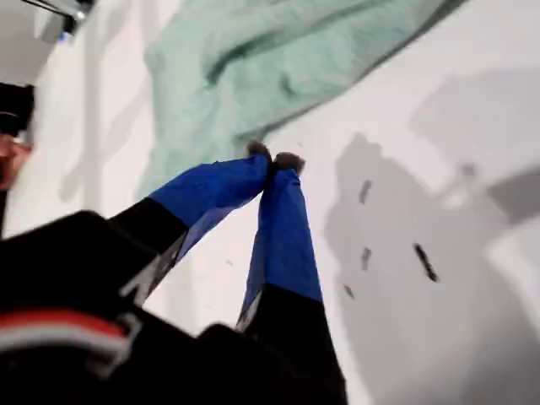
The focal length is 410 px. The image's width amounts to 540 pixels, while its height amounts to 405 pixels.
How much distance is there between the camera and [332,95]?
202mm

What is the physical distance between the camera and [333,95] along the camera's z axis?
20.2cm

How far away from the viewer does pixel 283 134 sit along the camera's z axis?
22.5 centimetres

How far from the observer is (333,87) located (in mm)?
199
